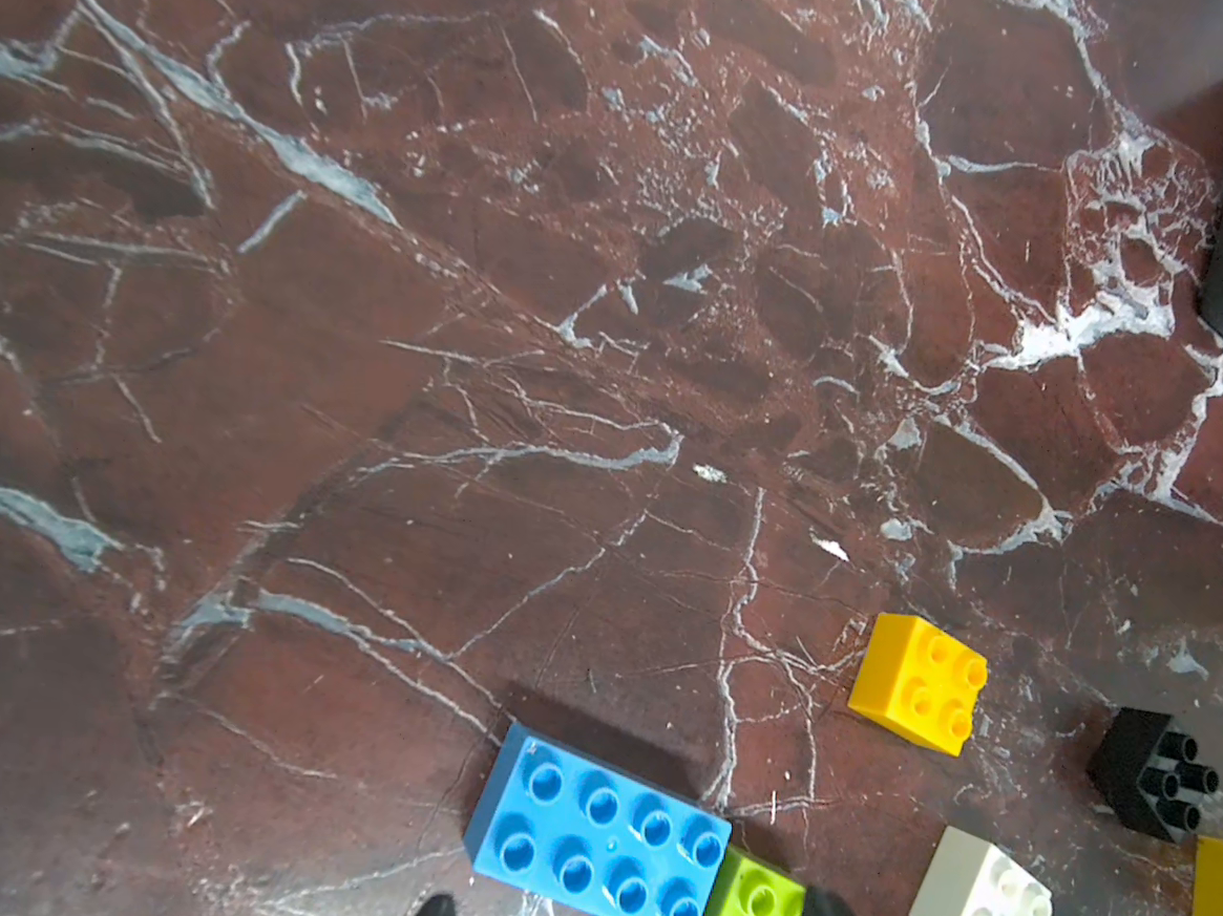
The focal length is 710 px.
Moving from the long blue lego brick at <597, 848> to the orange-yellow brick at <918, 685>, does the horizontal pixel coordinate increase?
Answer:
yes
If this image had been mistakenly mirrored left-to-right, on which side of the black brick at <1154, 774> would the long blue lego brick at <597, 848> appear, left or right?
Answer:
right
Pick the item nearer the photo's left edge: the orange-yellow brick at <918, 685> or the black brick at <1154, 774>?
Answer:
the orange-yellow brick
